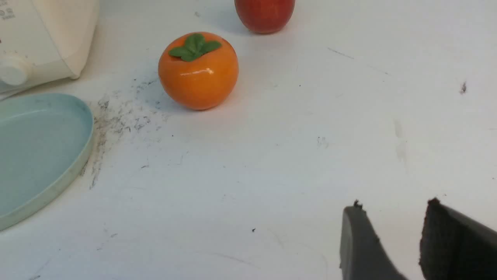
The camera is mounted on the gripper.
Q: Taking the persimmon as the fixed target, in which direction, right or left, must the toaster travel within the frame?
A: Right.
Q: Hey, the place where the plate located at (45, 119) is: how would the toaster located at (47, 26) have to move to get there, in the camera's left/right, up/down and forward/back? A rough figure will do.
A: 6 mm to the left, 103 mm down, 7 mm forward.
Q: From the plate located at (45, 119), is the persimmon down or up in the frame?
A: Up.
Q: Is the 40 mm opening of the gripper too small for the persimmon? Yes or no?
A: Yes.
